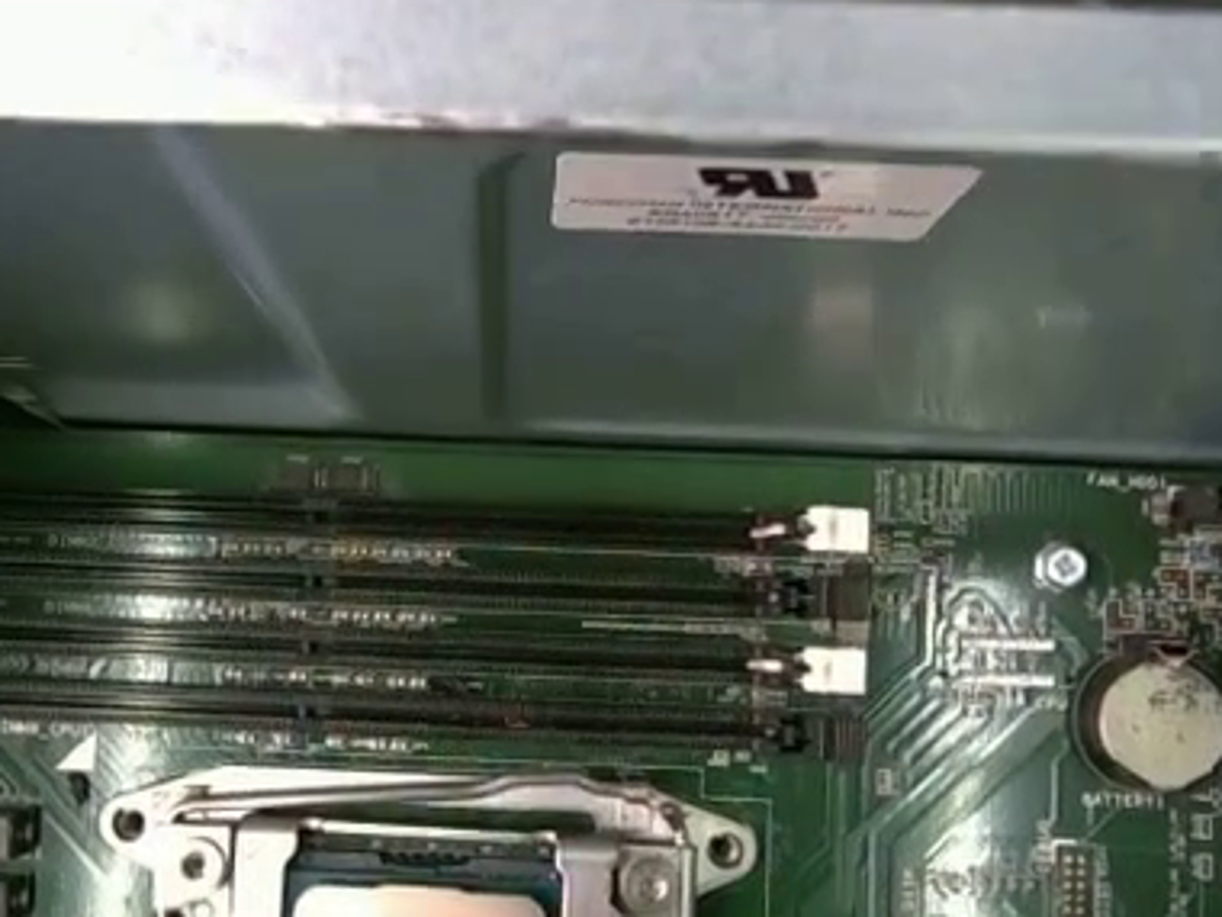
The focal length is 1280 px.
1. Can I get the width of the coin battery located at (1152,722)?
Just about 2.3 cm.
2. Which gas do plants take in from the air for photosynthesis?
Carbon dioxide
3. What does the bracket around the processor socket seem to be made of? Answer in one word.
Metal
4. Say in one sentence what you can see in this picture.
The picture shows the inside of a computer, with a green circuit board holding memory slots, a processor in its socket and a round battery, below a grey panel with a white label.
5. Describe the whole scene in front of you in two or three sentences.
You are looking into an open computer case at a green motherboard. A row of long dark memory slots, some with white latches, runs across the board above a processor held in a metal frame, and a round coin battery sits at the right. A grey panel with a white label fills the upper part of the view, with a bright metal edge above it.
